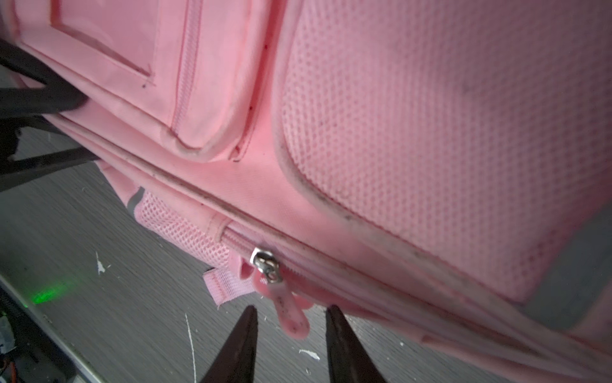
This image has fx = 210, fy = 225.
- Between pixel 350,90 and pixel 180,37, what's the distance? Answer in centimeters. Round it.
= 7
- Between pixel 56,292 and pixel 404,119, what's the distance? Answer in centimeters. Round it.
= 35
- Between pixel 171,352 and pixel 355,71, what's the distance? Answer in centimeters. Round it.
= 25
